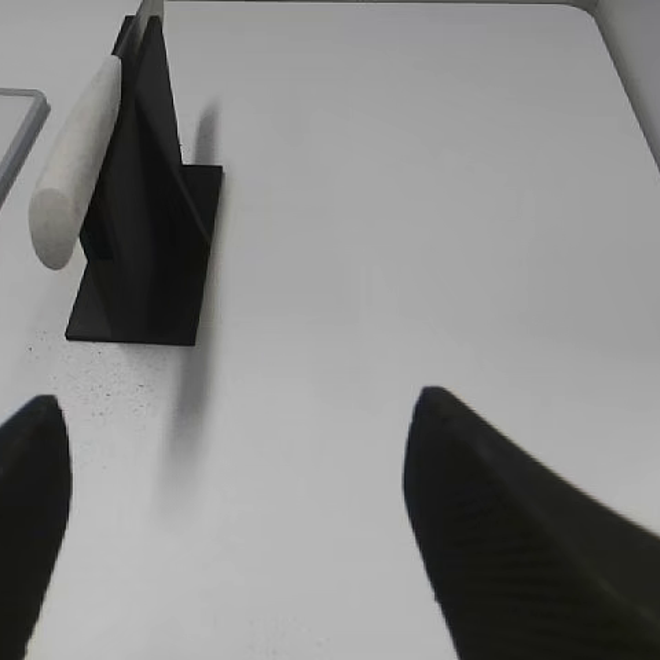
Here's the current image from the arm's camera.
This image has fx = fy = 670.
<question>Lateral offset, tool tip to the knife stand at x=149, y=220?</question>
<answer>Left: 0.048 m</answer>
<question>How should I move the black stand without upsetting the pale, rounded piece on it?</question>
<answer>Hold the stand low and keep it upright so the pale piece doesn't slip off.</answer>
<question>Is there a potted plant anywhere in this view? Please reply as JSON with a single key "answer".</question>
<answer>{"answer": "no"}</answer>
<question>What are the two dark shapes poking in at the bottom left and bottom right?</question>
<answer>The gripper's fingers</answer>
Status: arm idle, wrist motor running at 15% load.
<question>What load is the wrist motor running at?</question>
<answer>15%</answer>
